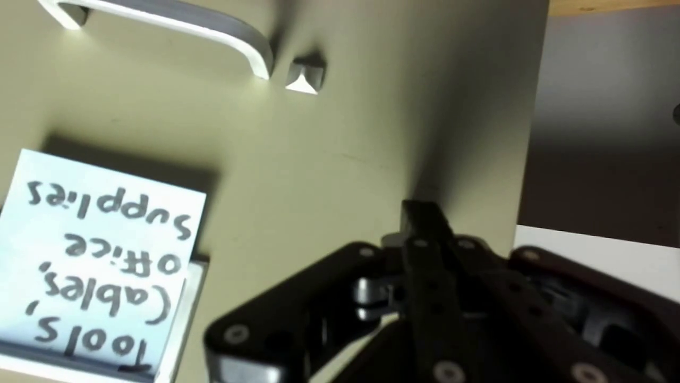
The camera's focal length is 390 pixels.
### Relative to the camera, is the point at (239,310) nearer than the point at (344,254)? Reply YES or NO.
YES

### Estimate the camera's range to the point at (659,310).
9.6 cm

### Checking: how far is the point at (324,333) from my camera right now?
10.5 cm

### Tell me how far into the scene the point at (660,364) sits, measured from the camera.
9.0 cm

